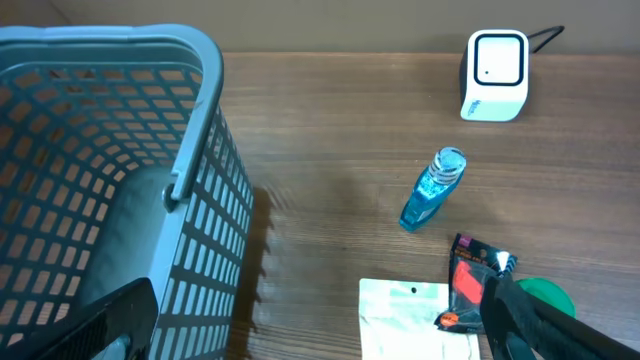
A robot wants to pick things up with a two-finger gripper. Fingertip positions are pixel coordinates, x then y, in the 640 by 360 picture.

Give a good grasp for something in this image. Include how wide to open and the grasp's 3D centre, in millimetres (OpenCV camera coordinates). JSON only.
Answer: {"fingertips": [[421, 160], [451, 197]], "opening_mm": 52, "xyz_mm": [125, -3, 353]}

